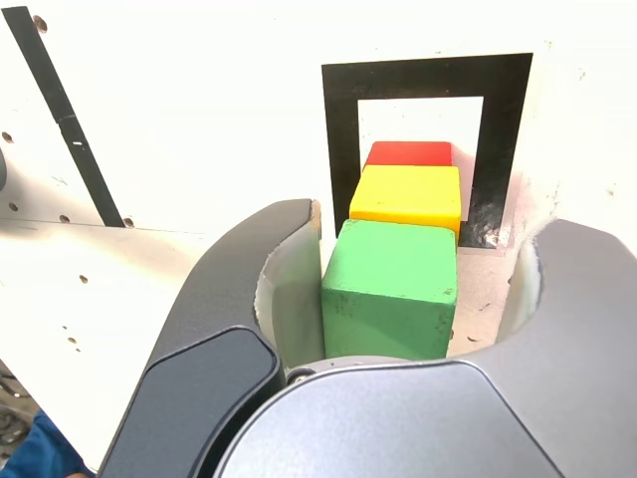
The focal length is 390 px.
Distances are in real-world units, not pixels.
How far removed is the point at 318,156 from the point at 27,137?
8.59 inches

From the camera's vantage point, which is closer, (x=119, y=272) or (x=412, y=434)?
(x=412, y=434)

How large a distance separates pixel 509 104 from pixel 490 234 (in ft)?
0.244

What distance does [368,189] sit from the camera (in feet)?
0.515

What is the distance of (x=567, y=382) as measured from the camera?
5.7cm

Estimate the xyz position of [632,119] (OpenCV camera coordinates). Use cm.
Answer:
(14.4, -5.4, 17.5)

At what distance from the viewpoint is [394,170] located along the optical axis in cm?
17.2

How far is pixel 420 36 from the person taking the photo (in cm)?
17.9

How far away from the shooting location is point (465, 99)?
0.620 feet

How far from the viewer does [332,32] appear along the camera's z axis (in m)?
0.188

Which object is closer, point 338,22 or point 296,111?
point 338,22

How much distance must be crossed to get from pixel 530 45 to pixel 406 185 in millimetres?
87

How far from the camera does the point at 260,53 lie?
20.2cm

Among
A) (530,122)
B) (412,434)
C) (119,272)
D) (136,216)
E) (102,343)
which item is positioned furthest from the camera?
(102,343)

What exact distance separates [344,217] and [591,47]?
14.5 cm

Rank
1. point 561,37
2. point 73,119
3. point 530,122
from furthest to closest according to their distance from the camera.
point 73,119
point 530,122
point 561,37

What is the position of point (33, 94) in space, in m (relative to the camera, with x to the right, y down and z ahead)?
(-0.188, -0.097, 0.256)

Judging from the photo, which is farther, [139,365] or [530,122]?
[139,365]

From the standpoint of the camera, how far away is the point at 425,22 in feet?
0.577

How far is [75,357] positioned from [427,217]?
0.469 metres

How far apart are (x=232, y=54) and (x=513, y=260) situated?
199mm

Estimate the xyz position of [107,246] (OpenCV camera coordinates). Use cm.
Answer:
(-17.3, 0.6, 32.3)

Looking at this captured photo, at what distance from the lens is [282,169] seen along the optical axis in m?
0.238
